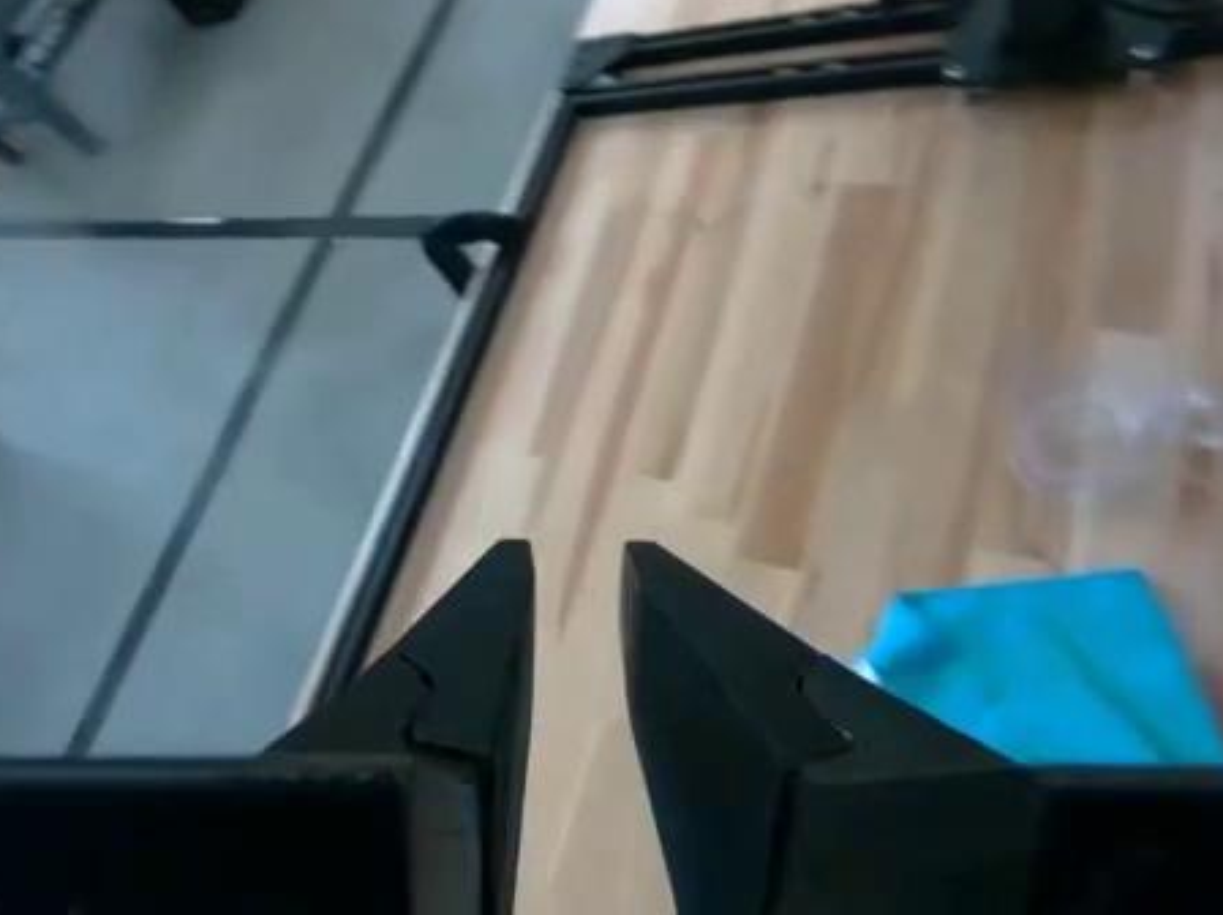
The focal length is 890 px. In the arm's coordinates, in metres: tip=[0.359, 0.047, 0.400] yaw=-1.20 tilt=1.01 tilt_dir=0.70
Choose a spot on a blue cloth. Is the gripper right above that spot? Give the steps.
Blue cloth: pixel (1039, 660)
Spot straight below the gripper: (932, 900)
Offset right in the image: about 0.075 m
Offset up in the image: about 0.100 m
Image right, in the arm's axes = (cos(yaw), sin(yaw)) = (cos(-1.20), sin(-1.20)) = (0.362, -0.932)
Image up, in the arm's axes = (-sin(yaw), cos(yaw)) = (0.932, 0.362)
Move = offset right * image right + offset up * image up = 0.075 * (0.362, -0.932) + 0.100 * (0.932, 0.362) = (0.120, -0.034) m
Goal = tip + move = (0.359, 0.047) + (0.120, -0.034) = (0.479, 0.013) m
Length of the move = sqrt(0.120^2 + (-0.034)^2) = 0.125 m
Lined up (within 0.02 m)? 0.125 >= 0.02, so no
